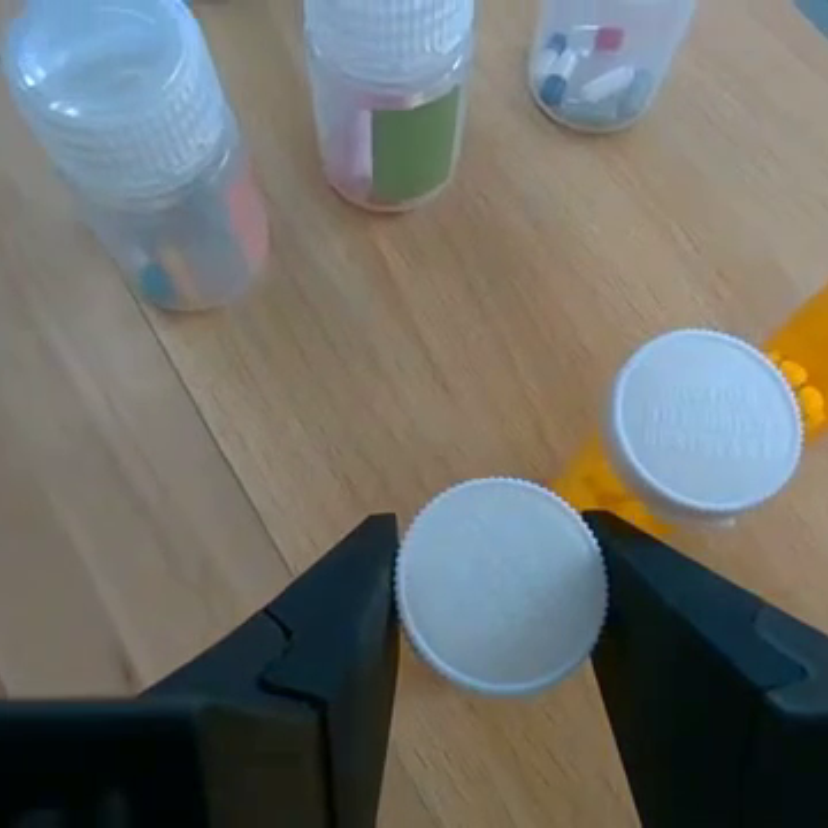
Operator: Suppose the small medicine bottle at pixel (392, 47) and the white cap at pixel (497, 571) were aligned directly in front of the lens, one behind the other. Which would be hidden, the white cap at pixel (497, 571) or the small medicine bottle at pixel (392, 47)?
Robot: the small medicine bottle
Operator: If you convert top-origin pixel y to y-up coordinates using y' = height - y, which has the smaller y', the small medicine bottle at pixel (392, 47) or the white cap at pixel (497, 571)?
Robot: the white cap
